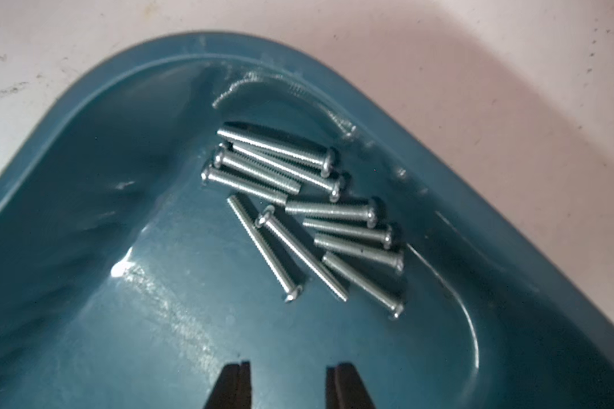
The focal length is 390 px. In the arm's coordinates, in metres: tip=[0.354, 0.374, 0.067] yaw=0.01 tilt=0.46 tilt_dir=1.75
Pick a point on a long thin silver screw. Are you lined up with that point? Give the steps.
Long thin silver screw: pixel (331, 260)
Where the gripper would land: (315, 309)
Error right in the image ≈ 0.006 m
Error up in the image ≈ 0.018 m
Image right, in the arm's axes = (cos(yaw), sin(yaw)) = (cos(0.01), sin(0.01)) = (1.000, 0.010)
Image up, in the arm's axes = (-sin(yaw), cos(yaw)) = (-0.010, 1.000)
Move = error right * image right + error up * image up = 0.006 * (1.000, 0.010) + 0.018 * (-0.010, 1.000) = (0.006, 0.018) m
Goal = tip + move = (0.354, 0.374) + (0.006, 0.018) = (0.360, 0.392) m
Length of the move = sqrt(0.006^2 + 0.018^2) = 0.019 m
Lined up (within 0.02 m)? 0.019 < 0.02, so yes
